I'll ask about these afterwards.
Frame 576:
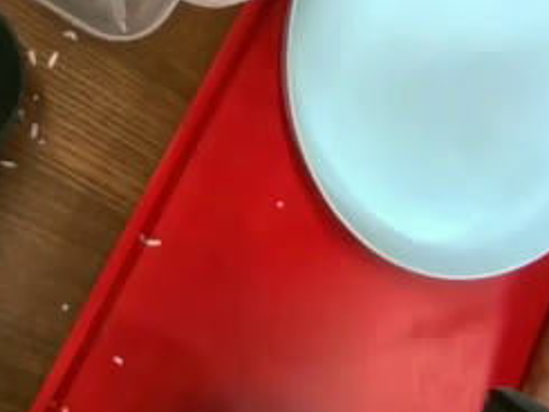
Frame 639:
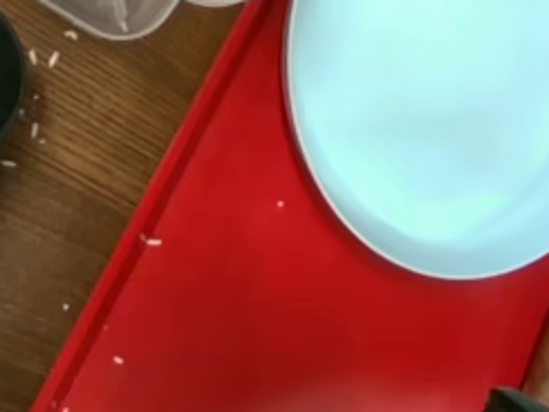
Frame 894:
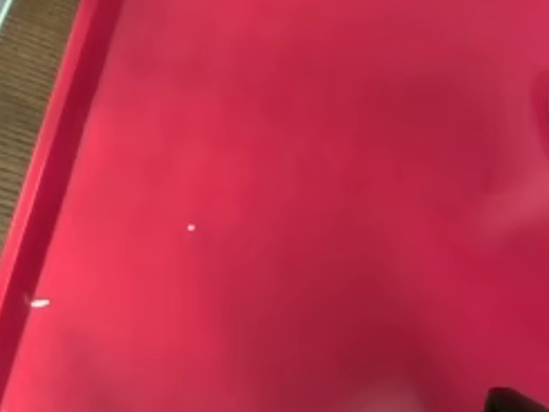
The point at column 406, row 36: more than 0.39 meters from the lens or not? No.
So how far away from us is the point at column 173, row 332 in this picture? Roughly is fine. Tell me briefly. I'd say 0.25 meters.
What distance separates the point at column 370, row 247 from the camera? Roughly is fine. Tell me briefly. 0.28 meters.
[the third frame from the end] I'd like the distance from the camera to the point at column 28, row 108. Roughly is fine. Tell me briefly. About 0.25 meters from the camera.
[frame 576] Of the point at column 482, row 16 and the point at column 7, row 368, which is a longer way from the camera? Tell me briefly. The farther one is the point at column 482, row 16.
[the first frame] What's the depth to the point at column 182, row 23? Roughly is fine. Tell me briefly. I'd estimate 0.27 meters.
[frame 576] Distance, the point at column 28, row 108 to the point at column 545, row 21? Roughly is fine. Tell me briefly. That's roughly 0.23 meters.
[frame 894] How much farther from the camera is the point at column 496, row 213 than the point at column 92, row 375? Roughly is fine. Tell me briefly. About 0.06 meters.
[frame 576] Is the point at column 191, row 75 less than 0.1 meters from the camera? No.
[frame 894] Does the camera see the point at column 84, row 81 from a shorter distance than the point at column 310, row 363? Yes.
